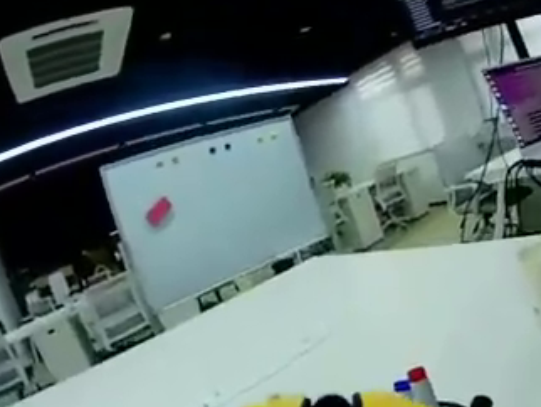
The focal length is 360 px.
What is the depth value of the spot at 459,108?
4.2 m
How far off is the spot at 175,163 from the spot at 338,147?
5.2 m
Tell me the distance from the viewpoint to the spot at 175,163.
1.4 m
